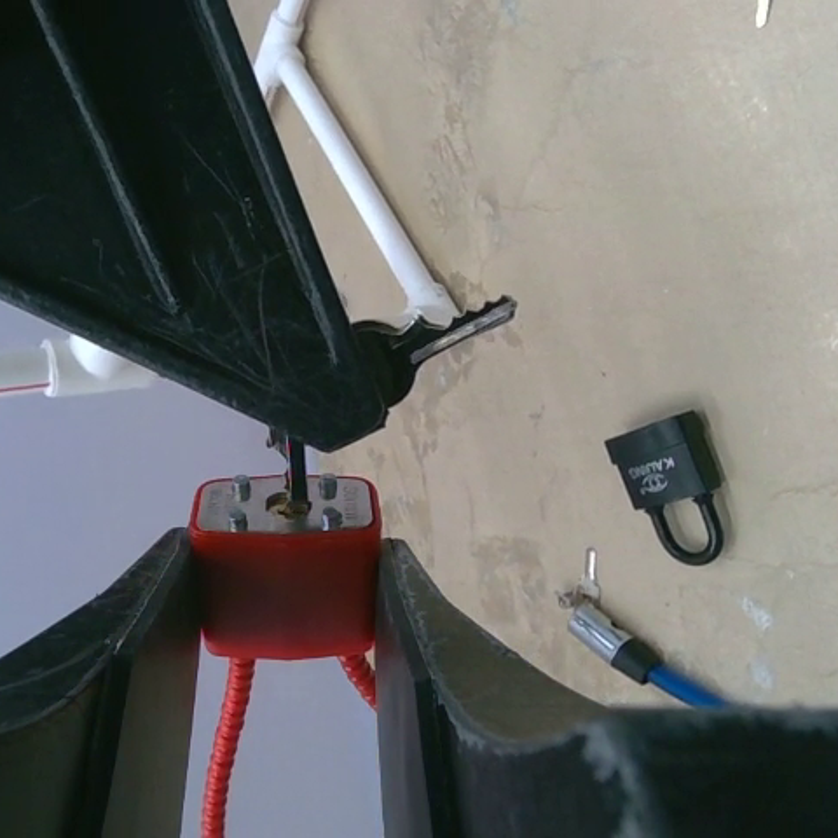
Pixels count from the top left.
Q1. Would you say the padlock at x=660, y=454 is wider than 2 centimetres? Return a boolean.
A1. True

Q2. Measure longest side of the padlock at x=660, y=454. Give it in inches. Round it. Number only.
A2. 3

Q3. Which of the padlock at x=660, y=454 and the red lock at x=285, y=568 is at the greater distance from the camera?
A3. padlock

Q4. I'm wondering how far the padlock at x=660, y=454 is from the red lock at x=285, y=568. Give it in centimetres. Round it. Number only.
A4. 37

